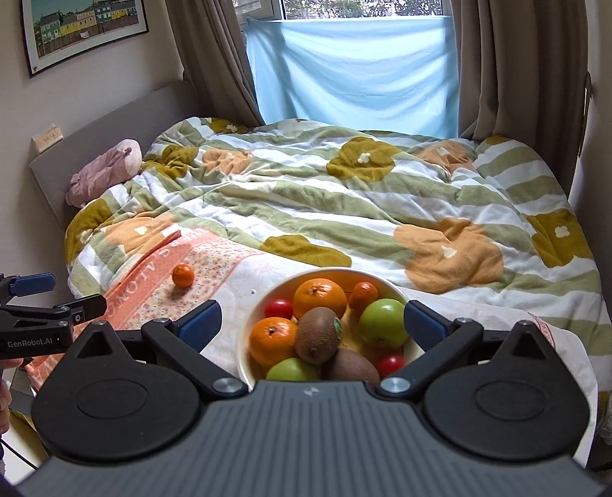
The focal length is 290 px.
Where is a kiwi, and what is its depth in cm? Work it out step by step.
Position in the image: (319, 328)
Endpoints: (296, 331), (340, 340)
Apparent size = √((340 − 296)² + (340 − 331)²) = 45 px
True size ≈ 4.3 cm
Distance from the camera = focal length × true size ÷ apparent size = 290 × 4.3 ÷ 45 = 27.7 cm
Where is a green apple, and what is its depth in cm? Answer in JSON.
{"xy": [381, 321], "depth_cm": 27.3}
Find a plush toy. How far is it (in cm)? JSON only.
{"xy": [119, 163], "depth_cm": 99.6}
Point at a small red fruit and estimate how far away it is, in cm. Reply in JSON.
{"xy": [279, 307], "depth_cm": 32.9}
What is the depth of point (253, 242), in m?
0.79
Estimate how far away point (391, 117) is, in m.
1.36
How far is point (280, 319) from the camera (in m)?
0.30
